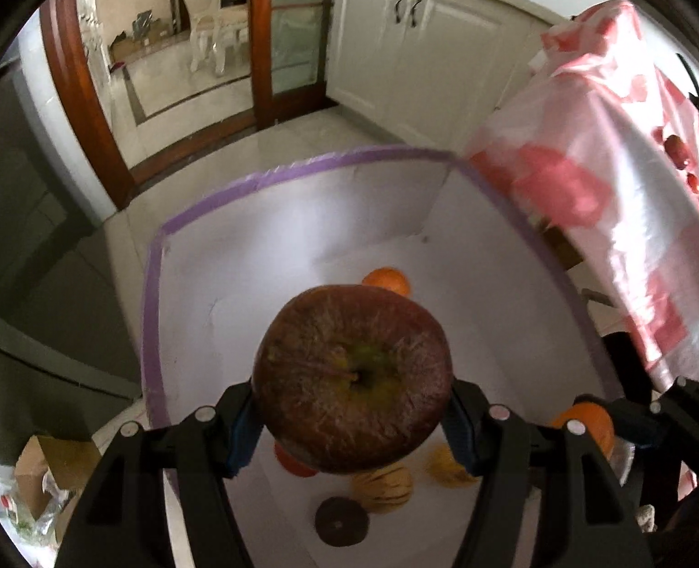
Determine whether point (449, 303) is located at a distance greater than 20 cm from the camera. Yes
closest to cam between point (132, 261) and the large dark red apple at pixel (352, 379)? The large dark red apple at pixel (352, 379).
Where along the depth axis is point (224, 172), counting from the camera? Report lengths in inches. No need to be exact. Roughly 38 in from the viewpoint.
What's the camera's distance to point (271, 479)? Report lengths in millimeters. About 177 mm from the camera.
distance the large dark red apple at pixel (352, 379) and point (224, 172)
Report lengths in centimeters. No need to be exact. Around 113 cm.
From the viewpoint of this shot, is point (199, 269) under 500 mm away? Yes
